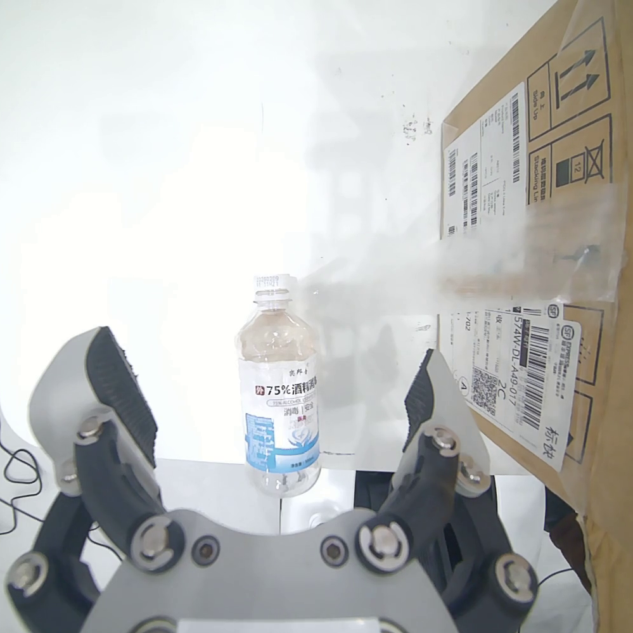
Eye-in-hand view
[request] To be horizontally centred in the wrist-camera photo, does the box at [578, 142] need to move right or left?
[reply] Left.
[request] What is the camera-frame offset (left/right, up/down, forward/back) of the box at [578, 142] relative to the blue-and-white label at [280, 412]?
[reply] Right by 10.9 cm, up by 13.0 cm, back by 12.8 cm.
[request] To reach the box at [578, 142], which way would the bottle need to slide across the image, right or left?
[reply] Right.
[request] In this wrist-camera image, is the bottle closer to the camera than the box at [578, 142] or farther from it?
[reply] Farther.
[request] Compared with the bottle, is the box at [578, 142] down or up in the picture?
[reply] Up.
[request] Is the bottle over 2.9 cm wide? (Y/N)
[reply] Y.
